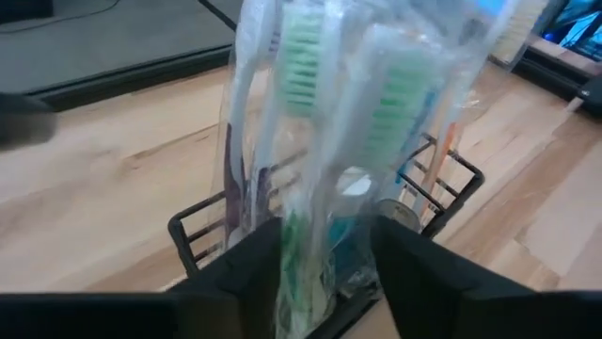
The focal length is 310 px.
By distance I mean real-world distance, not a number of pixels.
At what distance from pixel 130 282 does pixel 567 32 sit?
281.5 centimetres

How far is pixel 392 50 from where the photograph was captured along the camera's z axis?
0.073m

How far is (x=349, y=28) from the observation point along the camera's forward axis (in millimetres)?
78

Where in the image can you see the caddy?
(442, 179)

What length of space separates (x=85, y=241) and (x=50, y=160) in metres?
0.097

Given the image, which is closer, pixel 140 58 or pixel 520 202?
pixel 520 202

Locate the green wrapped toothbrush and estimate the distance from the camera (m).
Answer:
(299, 254), 0.100 m

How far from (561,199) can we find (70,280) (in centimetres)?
43.0

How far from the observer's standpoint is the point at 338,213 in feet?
0.314

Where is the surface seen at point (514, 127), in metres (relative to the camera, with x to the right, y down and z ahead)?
(0.261, -0.055, 0.373)

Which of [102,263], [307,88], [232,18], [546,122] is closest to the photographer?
[307,88]

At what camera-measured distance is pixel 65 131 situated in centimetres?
28.7

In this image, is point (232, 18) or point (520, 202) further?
point (232, 18)

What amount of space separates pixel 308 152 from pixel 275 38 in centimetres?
3.5

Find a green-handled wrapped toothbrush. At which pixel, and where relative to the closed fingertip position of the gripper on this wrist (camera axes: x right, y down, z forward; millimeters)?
(303, 236), offset (-10, 1, -12)

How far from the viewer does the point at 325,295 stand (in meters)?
0.110

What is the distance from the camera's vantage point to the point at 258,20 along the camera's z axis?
3.59 inches

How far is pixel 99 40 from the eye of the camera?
188.4cm

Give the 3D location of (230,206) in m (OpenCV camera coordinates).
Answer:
(-0.030, 0.014, 0.128)

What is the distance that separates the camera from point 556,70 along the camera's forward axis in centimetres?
46.3
